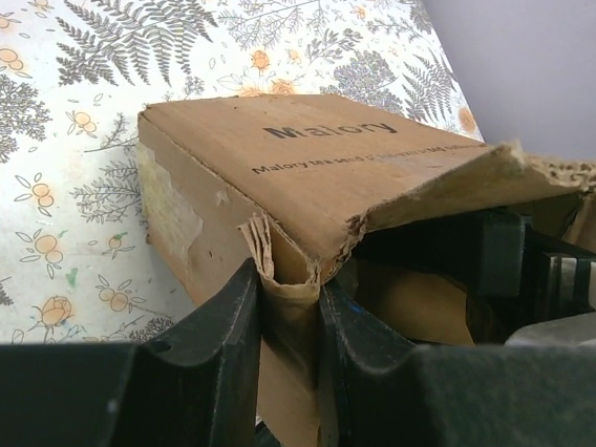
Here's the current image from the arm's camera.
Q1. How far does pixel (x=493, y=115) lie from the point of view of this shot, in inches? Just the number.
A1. 25.5

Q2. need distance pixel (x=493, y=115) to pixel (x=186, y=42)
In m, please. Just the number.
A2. 0.499

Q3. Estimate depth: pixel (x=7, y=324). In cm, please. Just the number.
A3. 24.6

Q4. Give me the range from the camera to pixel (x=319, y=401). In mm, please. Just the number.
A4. 121

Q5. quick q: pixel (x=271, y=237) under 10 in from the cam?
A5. Yep.

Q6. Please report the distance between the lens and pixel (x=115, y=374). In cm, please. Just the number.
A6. 3.7

